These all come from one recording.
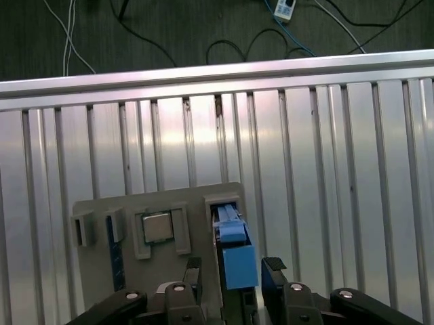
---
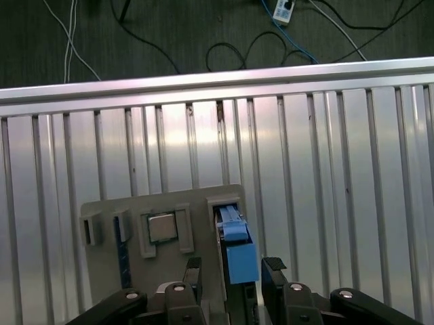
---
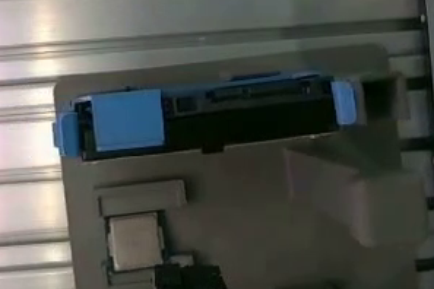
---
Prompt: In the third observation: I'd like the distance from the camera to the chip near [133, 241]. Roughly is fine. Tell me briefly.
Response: About 36 centimeters.

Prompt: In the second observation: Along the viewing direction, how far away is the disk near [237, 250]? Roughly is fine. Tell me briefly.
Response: 19 centimeters.

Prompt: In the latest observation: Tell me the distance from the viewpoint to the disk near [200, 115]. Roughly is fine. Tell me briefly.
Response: I'd say 22 centimeters.

